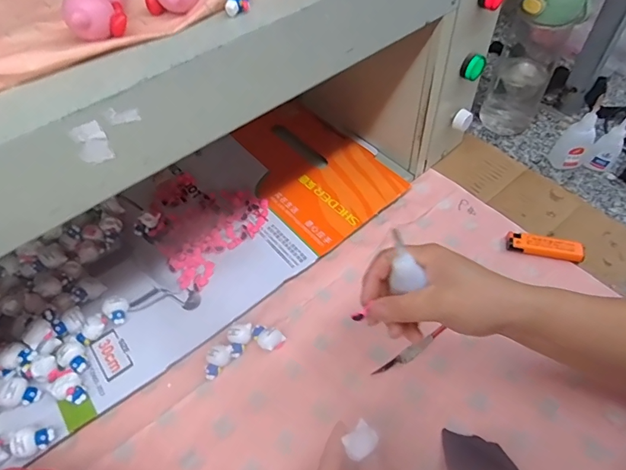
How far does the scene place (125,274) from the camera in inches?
19.11

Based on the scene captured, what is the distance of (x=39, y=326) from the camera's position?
1.336 feet

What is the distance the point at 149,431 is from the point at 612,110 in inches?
29.50

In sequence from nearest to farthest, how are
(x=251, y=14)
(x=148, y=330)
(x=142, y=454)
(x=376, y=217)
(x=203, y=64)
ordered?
(x=203, y=64) → (x=251, y=14) → (x=142, y=454) → (x=148, y=330) → (x=376, y=217)

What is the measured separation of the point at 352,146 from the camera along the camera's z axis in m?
0.587

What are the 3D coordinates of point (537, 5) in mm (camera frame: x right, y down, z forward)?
(256, -261, 478)

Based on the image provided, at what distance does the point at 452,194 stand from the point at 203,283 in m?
0.335

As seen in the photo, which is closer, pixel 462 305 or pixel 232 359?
pixel 462 305

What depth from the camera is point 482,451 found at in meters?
0.353

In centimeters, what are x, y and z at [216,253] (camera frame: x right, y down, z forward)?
(-11.4, 2.1, 49.2)

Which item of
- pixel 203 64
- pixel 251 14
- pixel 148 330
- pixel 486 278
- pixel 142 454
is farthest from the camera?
pixel 148 330

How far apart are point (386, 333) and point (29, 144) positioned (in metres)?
0.338

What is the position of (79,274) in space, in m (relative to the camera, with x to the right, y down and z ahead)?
(-0.264, 0.045, 0.474)

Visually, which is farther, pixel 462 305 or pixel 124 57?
pixel 462 305

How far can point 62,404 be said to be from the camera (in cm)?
38.7

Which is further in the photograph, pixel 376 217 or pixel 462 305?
pixel 376 217

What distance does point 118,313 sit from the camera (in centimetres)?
43.7

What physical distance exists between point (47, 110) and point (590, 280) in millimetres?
520

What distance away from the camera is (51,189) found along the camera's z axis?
0.235 metres

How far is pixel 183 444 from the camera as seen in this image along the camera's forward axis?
383mm

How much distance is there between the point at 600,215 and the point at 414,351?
0.998ft

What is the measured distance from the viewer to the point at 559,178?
564mm

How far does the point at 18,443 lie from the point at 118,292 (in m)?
0.166
